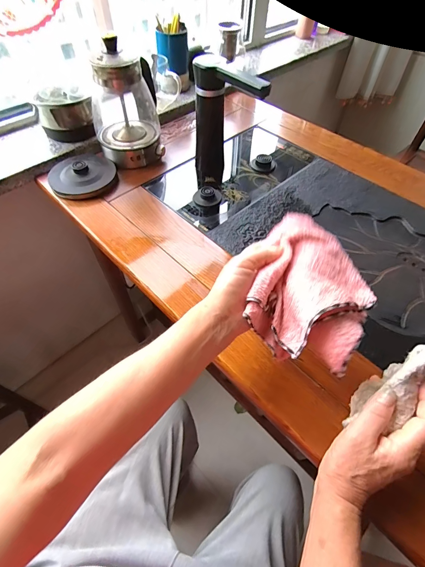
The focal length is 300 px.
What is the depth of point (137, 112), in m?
0.545
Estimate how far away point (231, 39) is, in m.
0.847
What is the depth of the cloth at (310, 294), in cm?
33.6
